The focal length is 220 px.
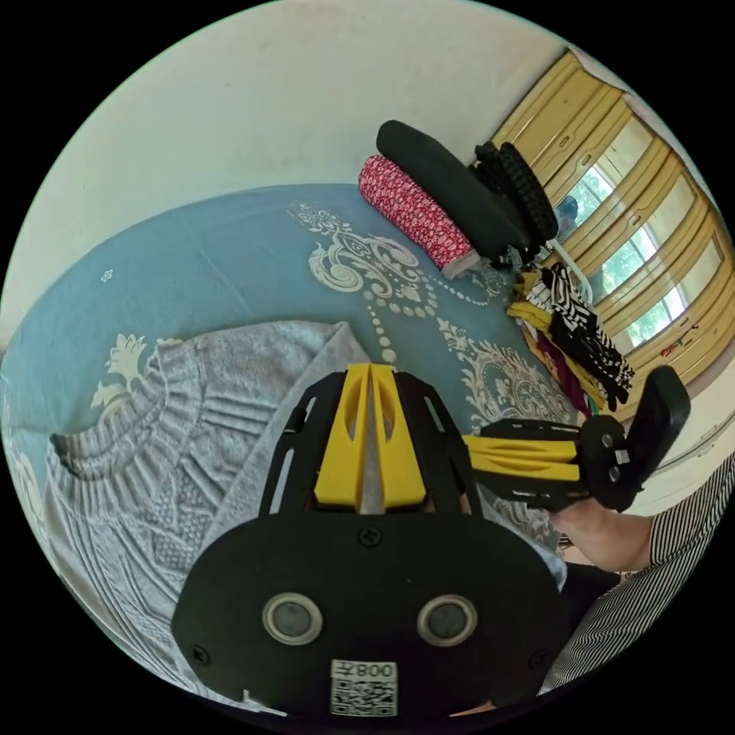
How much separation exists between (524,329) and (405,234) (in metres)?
0.433

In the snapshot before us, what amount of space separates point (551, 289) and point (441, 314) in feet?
1.272

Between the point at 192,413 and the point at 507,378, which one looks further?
the point at 507,378

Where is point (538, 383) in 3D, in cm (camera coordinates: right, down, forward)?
(44.0, 2.4, 45.8)

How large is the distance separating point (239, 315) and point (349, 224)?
0.353 metres

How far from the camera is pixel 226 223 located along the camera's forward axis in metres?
0.287

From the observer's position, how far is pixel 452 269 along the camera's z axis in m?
0.443

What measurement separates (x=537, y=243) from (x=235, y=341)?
1.007 m

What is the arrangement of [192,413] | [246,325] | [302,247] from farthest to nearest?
[302,247] → [246,325] → [192,413]

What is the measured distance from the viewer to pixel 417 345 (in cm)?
32.9

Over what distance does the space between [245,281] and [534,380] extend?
2.122 feet

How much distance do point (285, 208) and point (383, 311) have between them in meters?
0.337

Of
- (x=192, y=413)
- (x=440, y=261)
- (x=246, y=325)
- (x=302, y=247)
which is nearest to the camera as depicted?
(x=192, y=413)

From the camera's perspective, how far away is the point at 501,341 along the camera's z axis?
1.499 feet

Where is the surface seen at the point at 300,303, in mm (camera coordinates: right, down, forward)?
(-95, -98, 277)

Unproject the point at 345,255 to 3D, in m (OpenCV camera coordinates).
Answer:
(-0.045, -0.224, 0.366)

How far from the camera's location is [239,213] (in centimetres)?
30.9

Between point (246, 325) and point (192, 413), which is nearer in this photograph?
point (192, 413)

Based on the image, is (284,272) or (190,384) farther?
(284,272)

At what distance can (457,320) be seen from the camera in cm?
41.0

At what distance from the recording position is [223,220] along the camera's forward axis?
0.286 m

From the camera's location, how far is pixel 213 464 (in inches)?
5.99

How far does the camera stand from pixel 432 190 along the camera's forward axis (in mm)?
390
